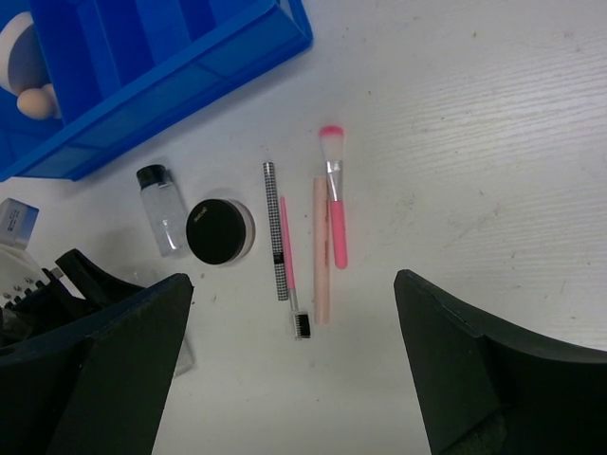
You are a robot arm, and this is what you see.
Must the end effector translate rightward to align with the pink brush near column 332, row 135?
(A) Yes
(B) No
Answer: (A) Yes
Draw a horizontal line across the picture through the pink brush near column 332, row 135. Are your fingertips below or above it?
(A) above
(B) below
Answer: (B) below
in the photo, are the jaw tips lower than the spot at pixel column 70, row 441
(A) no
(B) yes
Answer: (A) no
